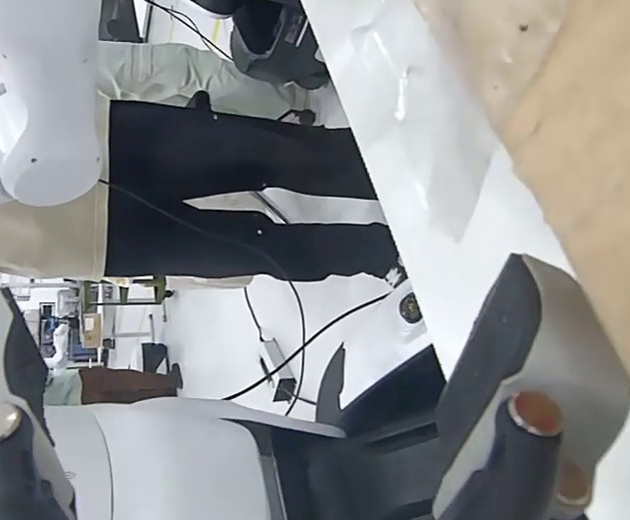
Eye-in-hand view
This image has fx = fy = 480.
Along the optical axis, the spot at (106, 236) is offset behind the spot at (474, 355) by 74.3 centimetres.
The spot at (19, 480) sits 6.4 centimetres from the camera.
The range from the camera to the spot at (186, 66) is 138.2 centimetres.
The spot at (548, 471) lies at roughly 6.5 centimetres from the camera.
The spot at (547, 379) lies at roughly 7.3 centimetres from the camera.
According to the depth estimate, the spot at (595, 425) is 7.4 centimetres from the camera.
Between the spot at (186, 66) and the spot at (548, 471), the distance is 150.0 centimetres.
